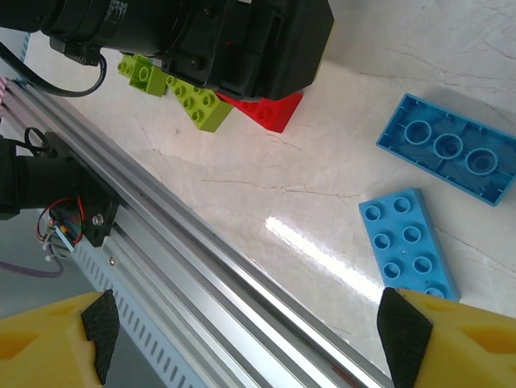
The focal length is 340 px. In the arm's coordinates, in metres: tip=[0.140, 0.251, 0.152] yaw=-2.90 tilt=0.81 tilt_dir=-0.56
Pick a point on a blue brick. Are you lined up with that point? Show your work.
Blue brick: pixel (479, 159)
Where the gripper would land, going straight down: (377, 256)
Gap right in the picture ≈ 0.051 m
Gap up in the picture ≈ 0.050 m
Picture right, in the arm's axes = (cos(yaw), sin(yaw)) = (cos(-2.90), sin(-2.90)) = (-0.971, -0.239)
Picture up, in the arm's axes = (-sin(yaw), cos(yaw)) = (0.239, -0.971)
Move = gap right × picture right + gap up × picture up = 0.051 × (-0.971, -0.239) + 0.050 × (0.239, -0.971) = (-0.038, -0.061) m
Target = tip + move = (0.140, 0.251) + (-0.038, -0.061) = (0.102, 0.190) m
Distance to move = √((-0.038)² + (-0.061)²) = 0.072 m
Lined up (within 0.02 m)? 0.072 ≥ 0.02, so no
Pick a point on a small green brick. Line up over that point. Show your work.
Small green brick: pixel (207, 111)
Where the gripper would land, going straight down: (377, 256)
Gap right in the picture ≈ -0.128 m
Gap up in the picture ≈ 0.107 m
Picture right, in the arm's axes = (cos(yaw), sin(yaw)) = (cos(-2.90), sin(-2.90)) = (-0.971, -0.239)
Picture up, in the arm's axes = (-sin(yaw), cos(yaw)) = (0.239, -0.971)
Move = gap right × picture right + gap up × picture up = -0.128 × (-0.971, -0.239) + 0.107 × (0.239, -0.971) = (0.150, -0.073) m
Target = tip + move = (0.140, 0.251) + (0.150, -0.073) = (0.290, 0.178) m
Distance to move = √(0.150² + (-0.073)²) = 0.167 m
Already lined up (within 0.02 m)? 0.167 ≥ 0.02, so no
